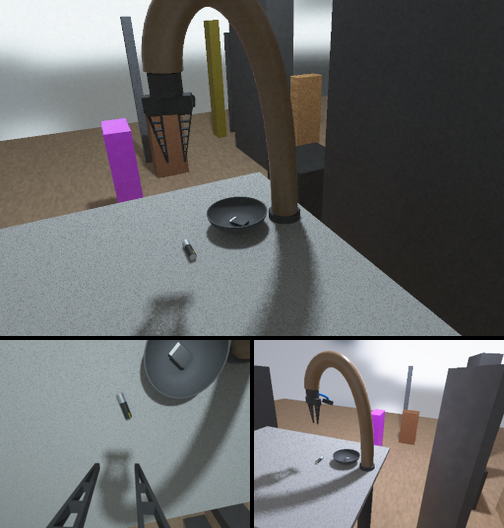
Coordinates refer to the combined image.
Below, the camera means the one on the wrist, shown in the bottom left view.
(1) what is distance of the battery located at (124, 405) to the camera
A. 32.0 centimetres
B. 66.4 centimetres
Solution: A
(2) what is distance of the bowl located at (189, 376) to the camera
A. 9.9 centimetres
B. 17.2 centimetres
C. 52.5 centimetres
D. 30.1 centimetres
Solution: D
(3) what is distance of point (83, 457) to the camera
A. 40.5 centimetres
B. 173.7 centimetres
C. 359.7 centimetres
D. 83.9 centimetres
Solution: A
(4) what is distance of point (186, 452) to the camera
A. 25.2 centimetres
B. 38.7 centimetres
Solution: B
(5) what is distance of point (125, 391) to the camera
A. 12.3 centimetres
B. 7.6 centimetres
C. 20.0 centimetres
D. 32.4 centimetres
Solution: D
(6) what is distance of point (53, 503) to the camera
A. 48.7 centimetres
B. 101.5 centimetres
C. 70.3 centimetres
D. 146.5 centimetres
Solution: A
